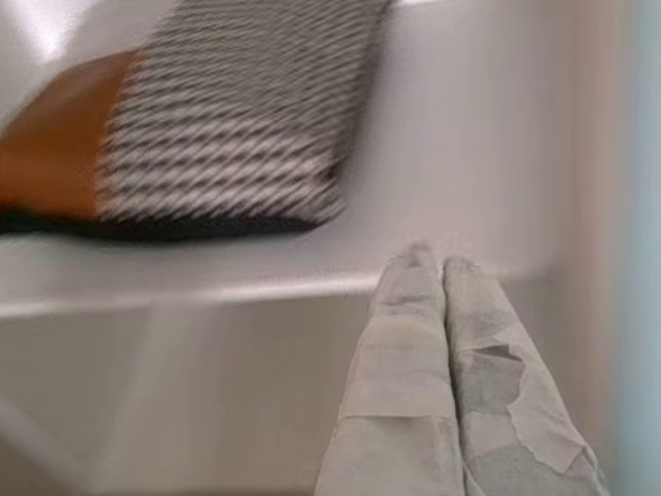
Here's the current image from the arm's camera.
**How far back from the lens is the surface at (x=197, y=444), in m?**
1.178 m.

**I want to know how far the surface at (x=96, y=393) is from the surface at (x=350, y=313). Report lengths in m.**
0.440 m.

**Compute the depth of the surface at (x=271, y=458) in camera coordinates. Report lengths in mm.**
1120 mm.

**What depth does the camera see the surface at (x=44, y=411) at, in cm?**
107.2 cm.

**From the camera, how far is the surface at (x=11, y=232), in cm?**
79.0 cm.

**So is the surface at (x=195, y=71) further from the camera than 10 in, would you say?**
Yes.

